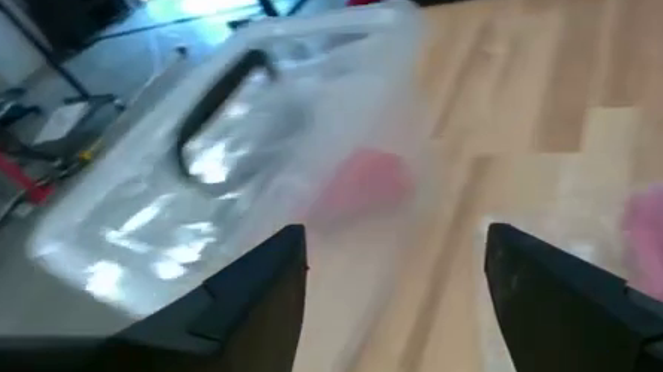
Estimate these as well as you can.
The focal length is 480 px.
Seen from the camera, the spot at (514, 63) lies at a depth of 48.7 cm.
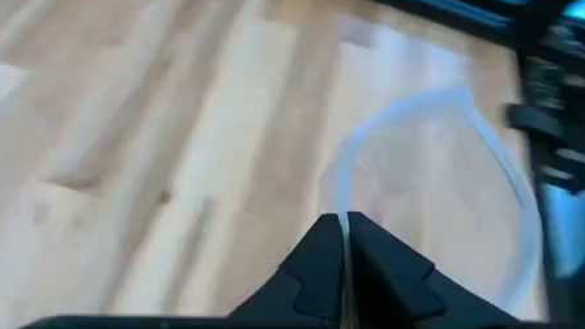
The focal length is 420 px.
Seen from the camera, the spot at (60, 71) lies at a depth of 31.8 cm.
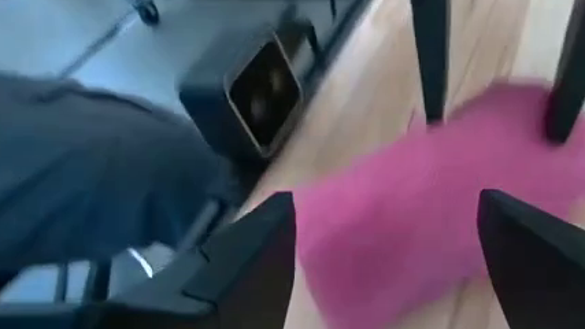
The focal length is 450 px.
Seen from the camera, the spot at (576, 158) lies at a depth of 13.5 cm.
